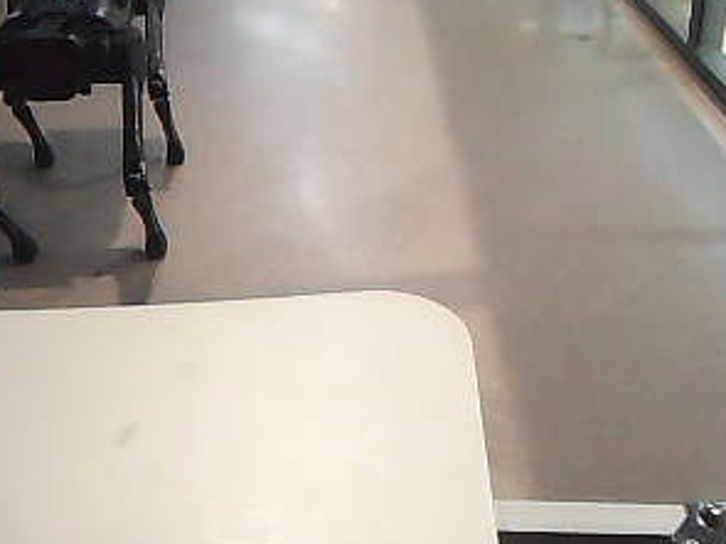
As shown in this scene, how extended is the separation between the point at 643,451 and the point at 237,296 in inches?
31.24

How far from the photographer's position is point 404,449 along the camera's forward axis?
49.6 cm

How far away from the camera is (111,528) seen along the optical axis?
0.453 meters

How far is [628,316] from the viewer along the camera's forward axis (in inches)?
79.05

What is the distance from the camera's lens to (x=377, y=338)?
0.575 m

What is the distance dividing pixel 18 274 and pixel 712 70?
1.958 m

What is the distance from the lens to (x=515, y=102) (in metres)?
2.986

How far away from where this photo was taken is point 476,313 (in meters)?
2.016

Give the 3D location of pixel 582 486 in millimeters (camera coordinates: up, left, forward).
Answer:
(-301, -309, 1589)

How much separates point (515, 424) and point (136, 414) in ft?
4.133

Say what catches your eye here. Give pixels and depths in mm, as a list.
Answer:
- glossy floor (559, 126): 2824 mm

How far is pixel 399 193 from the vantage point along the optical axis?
2.473 meters

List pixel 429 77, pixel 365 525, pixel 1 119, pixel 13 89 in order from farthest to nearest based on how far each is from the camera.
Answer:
1. pixel 429 77
2. pixel 1 119
3. pixel 13 89
4. pixel 365 525

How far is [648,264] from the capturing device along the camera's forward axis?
2181 millimetres

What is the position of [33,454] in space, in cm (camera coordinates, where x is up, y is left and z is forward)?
(-7.9, 14.3, 49.4)

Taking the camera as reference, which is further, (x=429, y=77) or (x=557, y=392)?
(x=429, y=77)

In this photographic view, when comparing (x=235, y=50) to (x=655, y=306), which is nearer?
(x=655, y=306)

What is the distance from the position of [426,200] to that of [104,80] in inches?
30.46
